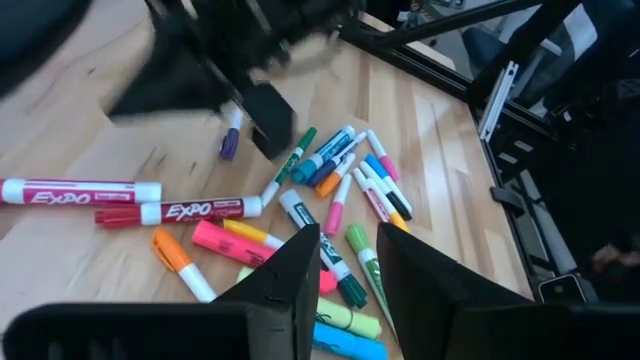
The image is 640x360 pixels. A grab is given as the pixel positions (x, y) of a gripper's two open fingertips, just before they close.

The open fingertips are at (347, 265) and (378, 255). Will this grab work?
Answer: Yes

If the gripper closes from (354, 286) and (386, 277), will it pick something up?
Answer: No

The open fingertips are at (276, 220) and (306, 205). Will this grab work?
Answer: Yes

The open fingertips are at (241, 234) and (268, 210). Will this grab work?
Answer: No

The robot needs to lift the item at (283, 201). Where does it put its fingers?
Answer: [[270, 224], [311, 202]]

